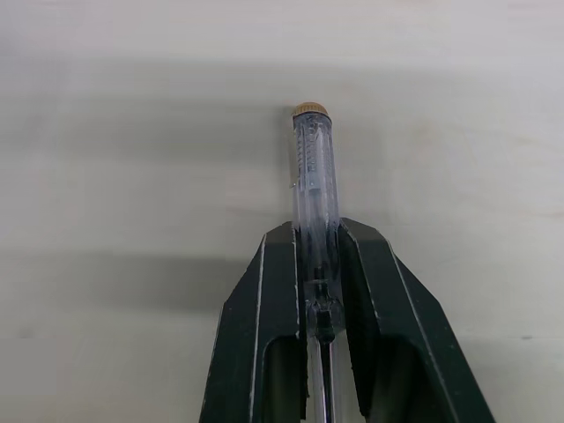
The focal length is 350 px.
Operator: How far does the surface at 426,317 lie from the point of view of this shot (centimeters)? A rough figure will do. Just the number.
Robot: 6
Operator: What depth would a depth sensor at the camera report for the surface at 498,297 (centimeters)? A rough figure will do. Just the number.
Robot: 10
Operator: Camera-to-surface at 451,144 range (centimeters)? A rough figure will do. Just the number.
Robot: 12
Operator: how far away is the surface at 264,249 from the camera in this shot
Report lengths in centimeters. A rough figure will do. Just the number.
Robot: 8
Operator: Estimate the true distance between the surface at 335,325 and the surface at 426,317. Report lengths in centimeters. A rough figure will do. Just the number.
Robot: 3
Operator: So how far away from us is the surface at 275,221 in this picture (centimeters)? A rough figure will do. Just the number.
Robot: 11
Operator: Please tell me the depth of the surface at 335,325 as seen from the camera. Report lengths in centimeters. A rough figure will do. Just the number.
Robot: 8
